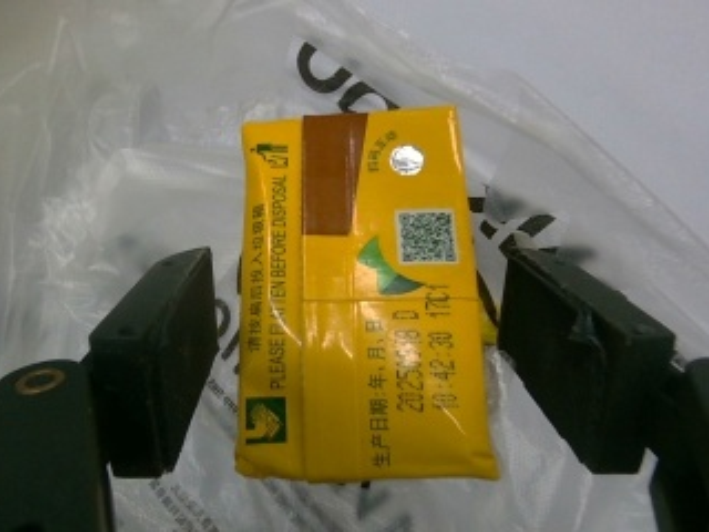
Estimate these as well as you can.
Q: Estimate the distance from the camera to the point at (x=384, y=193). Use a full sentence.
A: Looking through the camera, the point at (x=384, y=193) is about 83 mm away.
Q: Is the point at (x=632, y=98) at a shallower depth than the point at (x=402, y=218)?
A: nope
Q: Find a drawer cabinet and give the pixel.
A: No drawer cabinet in view, so I can't say.
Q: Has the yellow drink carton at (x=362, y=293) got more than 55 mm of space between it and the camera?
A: yep
